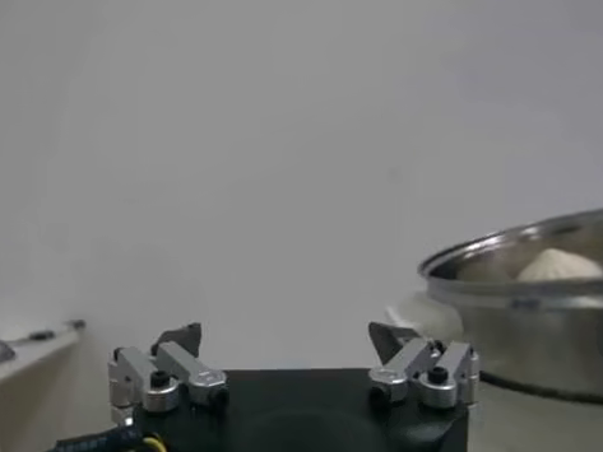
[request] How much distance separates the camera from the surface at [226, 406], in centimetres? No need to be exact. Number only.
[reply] 15
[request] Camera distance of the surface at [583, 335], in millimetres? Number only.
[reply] 248
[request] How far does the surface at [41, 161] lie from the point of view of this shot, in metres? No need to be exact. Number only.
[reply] 0.66
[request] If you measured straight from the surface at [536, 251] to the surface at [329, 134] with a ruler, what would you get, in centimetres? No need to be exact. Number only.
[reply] 33
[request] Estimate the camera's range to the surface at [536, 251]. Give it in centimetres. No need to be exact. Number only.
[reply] 46
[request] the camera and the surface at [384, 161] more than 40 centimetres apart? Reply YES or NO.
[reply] YES
